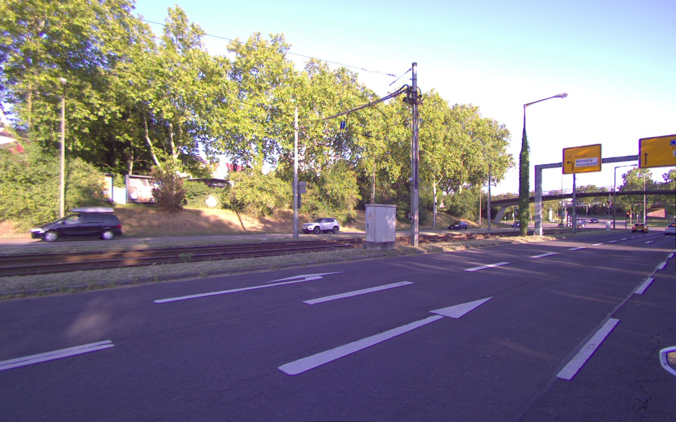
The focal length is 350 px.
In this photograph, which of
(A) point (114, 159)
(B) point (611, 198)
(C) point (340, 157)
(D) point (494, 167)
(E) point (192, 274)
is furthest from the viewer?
(D) point (494, 167)

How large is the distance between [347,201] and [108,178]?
1101 inches

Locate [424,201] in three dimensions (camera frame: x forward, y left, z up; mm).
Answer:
(71926, -17374, 2446)

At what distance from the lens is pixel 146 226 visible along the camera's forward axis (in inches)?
1185

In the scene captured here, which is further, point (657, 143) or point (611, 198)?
point (611, 198)

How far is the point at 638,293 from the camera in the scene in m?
7.25

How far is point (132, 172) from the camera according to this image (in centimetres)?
3611

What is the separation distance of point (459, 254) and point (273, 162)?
120 feet

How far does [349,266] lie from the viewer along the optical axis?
10.2 metres

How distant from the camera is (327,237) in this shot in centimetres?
2176

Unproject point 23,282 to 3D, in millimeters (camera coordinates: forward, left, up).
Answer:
(6374, 5827, -1229)

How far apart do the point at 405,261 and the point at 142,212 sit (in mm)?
29348

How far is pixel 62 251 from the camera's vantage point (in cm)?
1253

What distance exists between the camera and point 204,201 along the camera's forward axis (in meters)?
41.8

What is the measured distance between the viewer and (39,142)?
26722 mm

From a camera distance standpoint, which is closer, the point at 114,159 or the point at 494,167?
the point at 114,159

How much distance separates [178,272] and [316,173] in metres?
43.3

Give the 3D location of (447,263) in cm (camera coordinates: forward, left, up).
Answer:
(1109, -342, -153)

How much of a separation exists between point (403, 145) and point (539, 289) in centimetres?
5644

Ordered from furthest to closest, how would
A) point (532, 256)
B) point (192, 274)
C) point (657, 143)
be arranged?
1. point (657, 143)
2. point (532, 256)
3. point (192, 274)

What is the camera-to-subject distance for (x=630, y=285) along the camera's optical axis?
8064mm

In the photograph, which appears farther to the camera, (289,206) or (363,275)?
(289,206)

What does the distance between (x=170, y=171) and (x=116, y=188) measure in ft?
25.5
